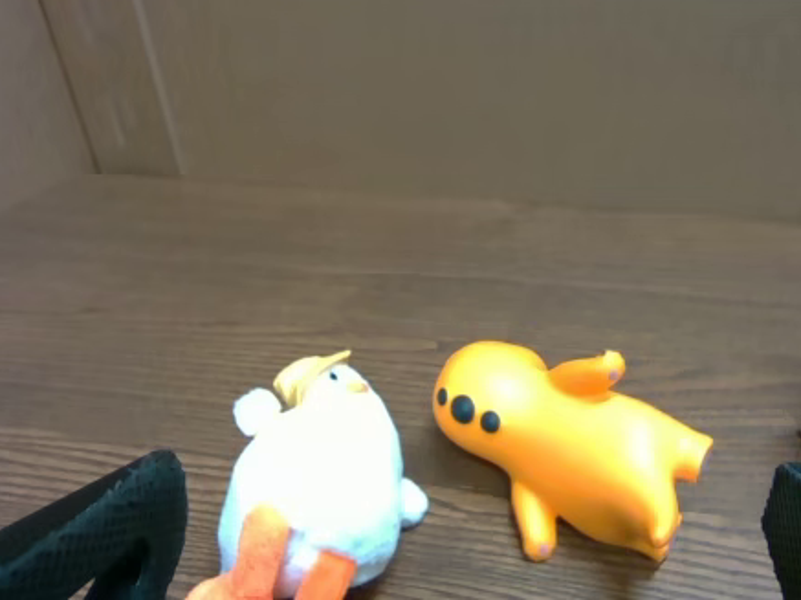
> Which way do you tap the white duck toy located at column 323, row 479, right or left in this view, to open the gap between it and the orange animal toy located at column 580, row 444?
left
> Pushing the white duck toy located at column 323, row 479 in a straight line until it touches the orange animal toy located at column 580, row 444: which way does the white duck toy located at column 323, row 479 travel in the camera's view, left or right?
right
